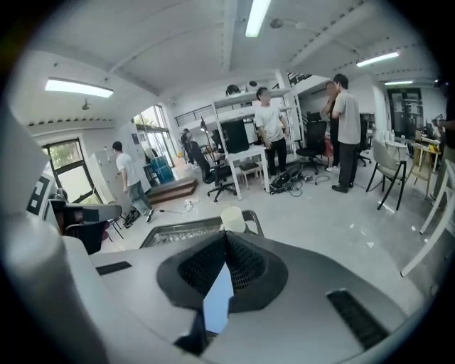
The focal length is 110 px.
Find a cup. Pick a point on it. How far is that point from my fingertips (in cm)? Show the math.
Where the fingertips would meet: pixel (220, 230), depth ≈ 10.7 cm
Cup: pixel (232, 218), depth ≈ 37.6 cm
Forward = object depth - fingertip depth = 37.6 - 10.7 = 26.9 cm
Right of the fingertips ≈ 2.7 cm
Down from the fingertips ≈ 8.8 cm
Total distance = sqrt(forward^2 + right^2 + down^2) = sqrt(26.9^2 + 2.7^2 + 8.8^2) = 28.4 cm
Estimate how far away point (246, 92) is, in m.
1.844
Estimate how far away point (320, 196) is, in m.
1.268
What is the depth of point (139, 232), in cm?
156.2
